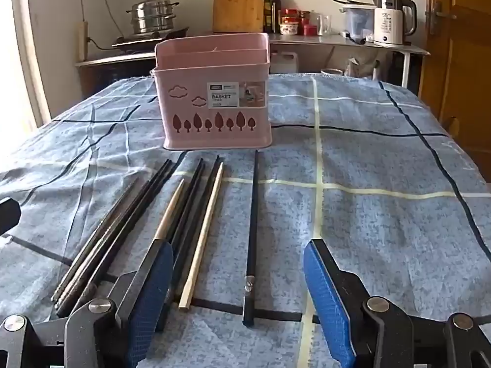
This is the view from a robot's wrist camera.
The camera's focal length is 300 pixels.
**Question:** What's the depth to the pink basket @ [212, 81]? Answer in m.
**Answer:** 0.355 m.

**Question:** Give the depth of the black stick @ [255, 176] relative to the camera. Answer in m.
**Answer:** It's roughly 0.328 m from the lens.

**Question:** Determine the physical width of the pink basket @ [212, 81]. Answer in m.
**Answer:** I'd say 0.138 m.

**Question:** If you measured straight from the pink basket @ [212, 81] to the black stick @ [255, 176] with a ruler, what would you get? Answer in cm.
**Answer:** 12.8 cm or so.

